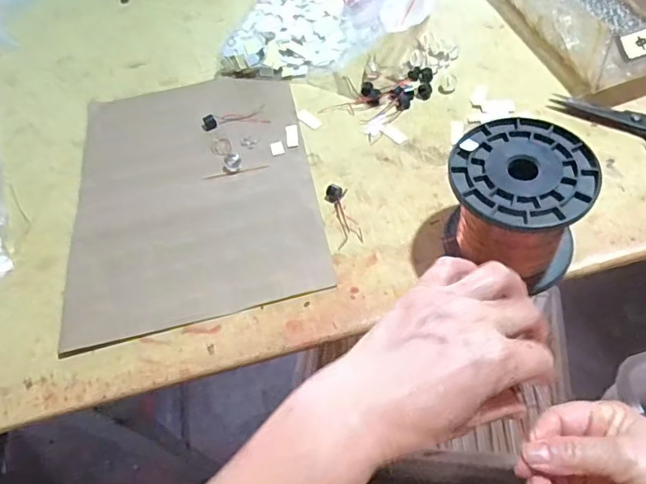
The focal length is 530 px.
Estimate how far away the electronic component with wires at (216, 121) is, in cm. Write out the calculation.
Endpoints: (202, 129), (269, 120)
Physical span ~ 6.7 cm
Span in pixels = sqrt((269 - 202)**2 + (129 - 120)**2) = 68 px
Distance = focal length * physical span / span in pixels = 530 * 6.7 / 68 = 52.2 cm
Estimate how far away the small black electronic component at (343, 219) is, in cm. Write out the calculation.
Endpoints: (330, 184), (348, 240)
Physical span ~ 4.9 cm
Span in pixels = sqrt((348 - 330)**2 + (240 - 184)**2) = 59 px
Distance = focal length * physical span / span in pixels = 530 * 4.9 / 59 = 44.0 cm
